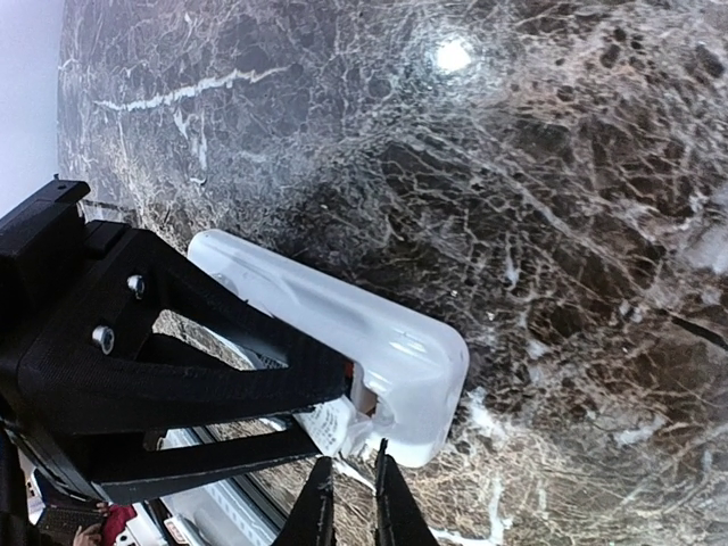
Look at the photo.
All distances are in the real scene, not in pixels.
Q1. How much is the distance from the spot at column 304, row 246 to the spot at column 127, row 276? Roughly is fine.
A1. 6 centimetres

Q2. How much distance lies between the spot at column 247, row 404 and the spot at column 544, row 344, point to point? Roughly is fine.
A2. 8 centimetres

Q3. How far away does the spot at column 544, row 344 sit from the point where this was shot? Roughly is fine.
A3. 9 centimetres

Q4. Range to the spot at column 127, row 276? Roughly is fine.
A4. 10 centimetres

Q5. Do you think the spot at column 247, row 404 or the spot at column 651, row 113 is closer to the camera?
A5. The spot at column 651, row 113

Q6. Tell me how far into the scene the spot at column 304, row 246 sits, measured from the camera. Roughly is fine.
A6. 14 centimetres

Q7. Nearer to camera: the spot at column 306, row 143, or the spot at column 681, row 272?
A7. The spot at column 681, row 272

